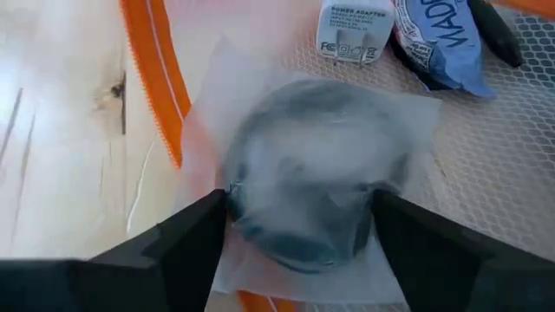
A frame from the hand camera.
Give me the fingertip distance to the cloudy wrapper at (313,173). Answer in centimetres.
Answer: 1.3 cm
